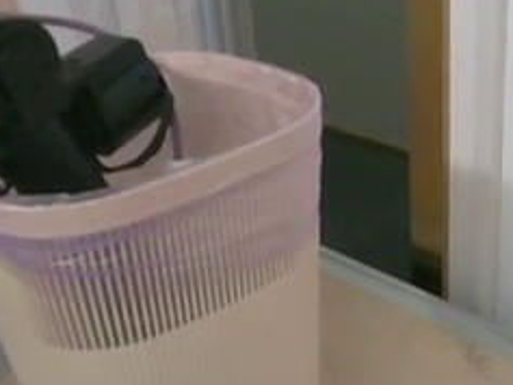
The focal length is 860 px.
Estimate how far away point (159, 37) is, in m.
0.922
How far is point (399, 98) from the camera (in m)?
2.867
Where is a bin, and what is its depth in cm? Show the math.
Location: (182, 351)
Endpoints: (7, 353), (317, 248)
Size in the image = sqrt((317 - 7)^2 + (353 - 248)^2) = 327 px
Real size: about 22.7 cm
Distance = focal length * real size / size in the image = 860 * 22.7 / 327 = 59.7 cm
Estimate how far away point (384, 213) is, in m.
2.715
